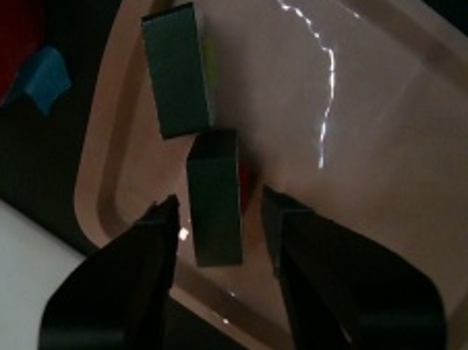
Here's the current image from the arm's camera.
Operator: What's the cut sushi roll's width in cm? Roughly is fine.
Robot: Roughly 2 centimeters
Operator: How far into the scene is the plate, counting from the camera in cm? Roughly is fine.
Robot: Roughly 16 centimeters
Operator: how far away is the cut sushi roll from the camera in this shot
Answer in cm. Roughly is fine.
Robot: Roughly 13 centimeters
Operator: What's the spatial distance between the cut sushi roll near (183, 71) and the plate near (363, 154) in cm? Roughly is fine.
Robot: Roughly 9 centimeters
